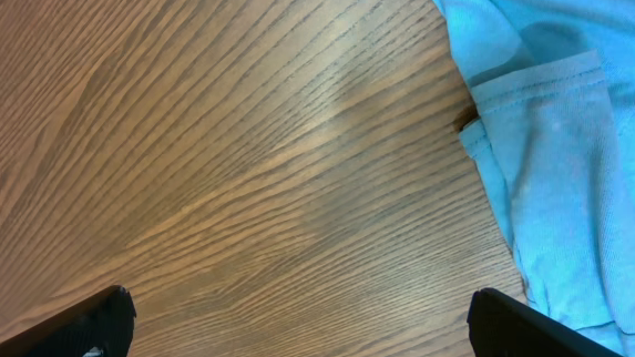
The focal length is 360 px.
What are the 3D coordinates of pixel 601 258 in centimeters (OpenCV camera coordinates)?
(14.9, 4.2, 19.5)

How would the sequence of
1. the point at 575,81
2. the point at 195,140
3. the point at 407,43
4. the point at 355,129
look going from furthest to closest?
the point at 195,140, the point at 355,129, the point at 407,43, the point at 575,81

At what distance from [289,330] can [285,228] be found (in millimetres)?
97

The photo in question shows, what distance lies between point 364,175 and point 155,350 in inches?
11.39

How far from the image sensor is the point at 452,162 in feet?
0.712

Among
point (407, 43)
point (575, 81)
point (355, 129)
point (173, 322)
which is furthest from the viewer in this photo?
point (173, 322)

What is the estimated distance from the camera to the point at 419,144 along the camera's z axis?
21.8cm

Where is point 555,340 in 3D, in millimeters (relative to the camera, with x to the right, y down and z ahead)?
(43, 29, 67)

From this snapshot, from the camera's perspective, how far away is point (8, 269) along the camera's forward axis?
0.369 m

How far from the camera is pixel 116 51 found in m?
0.243

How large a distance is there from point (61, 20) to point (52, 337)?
266mm

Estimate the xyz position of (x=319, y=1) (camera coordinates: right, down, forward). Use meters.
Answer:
(0.001, -0.100, 0.201)

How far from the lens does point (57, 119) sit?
27.8cm

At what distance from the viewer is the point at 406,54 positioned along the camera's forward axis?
201mm

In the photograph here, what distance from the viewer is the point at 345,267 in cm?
26.3

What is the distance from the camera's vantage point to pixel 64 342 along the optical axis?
0.066 meters

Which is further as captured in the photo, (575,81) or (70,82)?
(70,82)

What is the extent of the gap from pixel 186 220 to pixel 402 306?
0.582 ft

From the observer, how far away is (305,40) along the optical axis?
8.31 inches

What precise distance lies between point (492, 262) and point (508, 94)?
0.358 ft

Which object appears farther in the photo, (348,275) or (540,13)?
(348,275)

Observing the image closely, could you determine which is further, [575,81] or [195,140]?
[195,140]

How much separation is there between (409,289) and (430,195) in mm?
74
